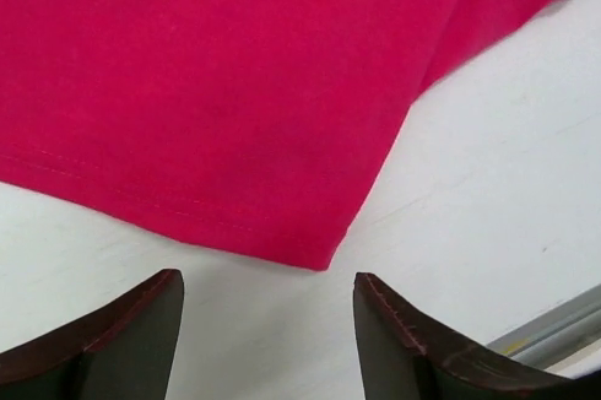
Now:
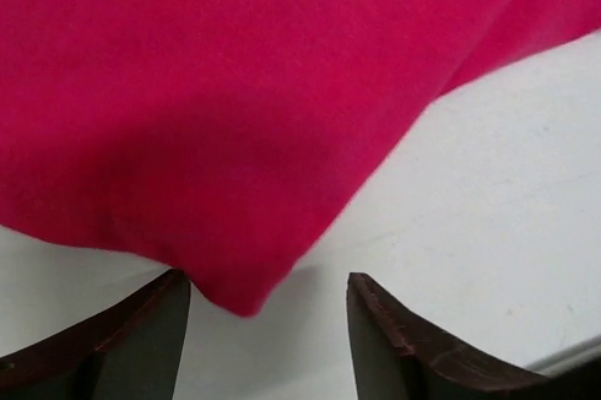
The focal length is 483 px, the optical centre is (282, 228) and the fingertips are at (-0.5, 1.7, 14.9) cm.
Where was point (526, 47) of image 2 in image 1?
[478, 45]
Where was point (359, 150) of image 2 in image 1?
[369, 143]
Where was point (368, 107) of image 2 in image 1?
[366, 113]
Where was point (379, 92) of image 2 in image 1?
[371, 101]
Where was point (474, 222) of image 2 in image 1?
[486, 179]
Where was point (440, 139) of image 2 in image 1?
[437, 122]
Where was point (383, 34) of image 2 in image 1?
[364, 64]
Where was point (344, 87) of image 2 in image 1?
[345, 104]
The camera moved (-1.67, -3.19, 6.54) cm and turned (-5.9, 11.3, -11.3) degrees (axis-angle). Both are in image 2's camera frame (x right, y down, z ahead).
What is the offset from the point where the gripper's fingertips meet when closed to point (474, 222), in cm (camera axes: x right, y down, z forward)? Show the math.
In image 1: (486, 179)
Lens distortion: small
With the camera's turn undone = (486, 179) rotated by (5.9, -11.3, 11.3) degrees = (393, 163)
Parallax in x = 393 - 474 = -81 px
Pixels from centre = 393 - 282 = 111 px
Depth = (focal length * move right - pixels from centre * move ahead) / parallax = (483 * (-1.67) - 111 * 6.54) / (-81) = (-806.61 - 725.94) / (-81) = -1532.55 / (-81) = 18.9 cm
Right of the camera = (x - centre x) * depth / focal length = (474 - 282) * 18.9 / 483 = 7.5 cm
Down from the camera = (y - centre y) * depth / focal length = (222 - 228) * 18.9 / 483 = -0.2 cm
From the fingertips = (right, down, depth) - fingertips = (7.5, -0.2, 18.9) - (-0.5, 1.7, 14.9) = (8.0, -1.9, 4.0) cm
Between the fingers? no
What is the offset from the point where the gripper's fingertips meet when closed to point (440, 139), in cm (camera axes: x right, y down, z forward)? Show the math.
In image 1: (437, 122)
Lens distortion: small
With the camera's turn undone = (437, 122) rotated by (5.9, -11.3, 11.3) degrees = (362, 98)
Parallax in x = 362 - 440 = -78 px
Pixels from centre = 362 - 282 = 80 px
Depth = (focal length * move right - pixels from centre * move ahead) / parallax = (483 * (-1.67) - 80 * 6.54) / (-78) = (-806.61 - 523.2) / (-78) = -1329.81 / (-78) = 17.0 cm
Right of the camera = (x - centre x) * depth / focal length = (440 - 282) * 17.0 / 483 = 5.6 cm
Down from the camera = (y - centre y) * depth / focal length = (139 - 228) * 17.0 / 483 = -3.1 cm
From the fingertips = (right, down, depth) - fingertips = (5.6, -3.1, 17.0) - (-0.5, 1.7, 14.9) = (6.1, -4.8, 2.1) cm
Between the fingers? no
